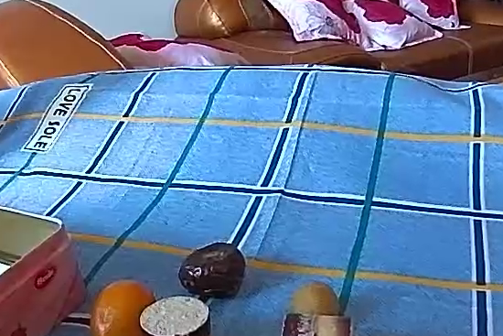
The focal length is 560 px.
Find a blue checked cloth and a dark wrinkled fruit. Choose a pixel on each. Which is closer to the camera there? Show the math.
Blue checked cloth: at (492, 228), depth ≈ 35.4 cm
Dark wrinkled fruit: at (212, 269), depth ≈ 30.9 cm
Compare the depths: 30.9 < 35.4
Answer: dark wrinkled fruit
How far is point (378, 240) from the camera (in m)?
0.355
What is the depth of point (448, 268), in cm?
32.3
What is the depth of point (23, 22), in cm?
126.9
